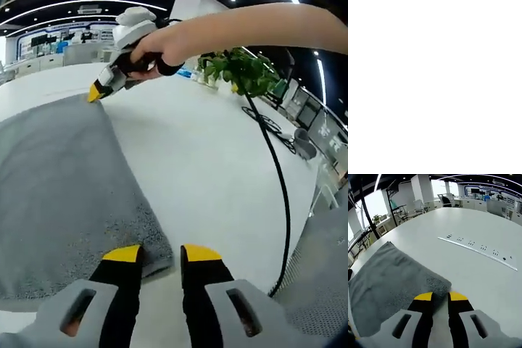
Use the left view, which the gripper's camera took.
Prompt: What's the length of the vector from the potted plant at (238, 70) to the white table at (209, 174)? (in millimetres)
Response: about 599 millimetres

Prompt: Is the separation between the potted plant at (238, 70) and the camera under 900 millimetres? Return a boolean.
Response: true

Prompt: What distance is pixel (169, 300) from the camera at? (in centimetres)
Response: about 9.5 centimetres

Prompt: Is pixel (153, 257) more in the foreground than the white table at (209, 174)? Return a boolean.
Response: true

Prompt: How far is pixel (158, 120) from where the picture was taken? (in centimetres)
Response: about 28.7 centimetres

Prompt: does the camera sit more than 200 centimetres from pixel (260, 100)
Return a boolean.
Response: false

